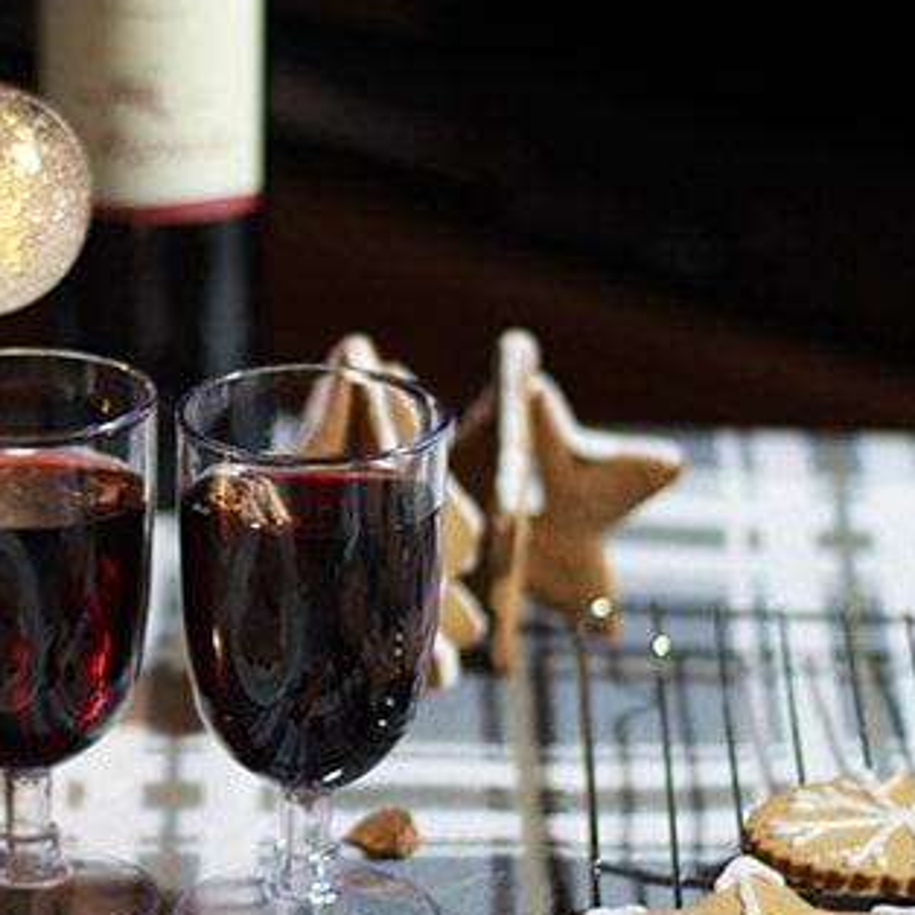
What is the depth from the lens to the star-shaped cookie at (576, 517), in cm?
122.5
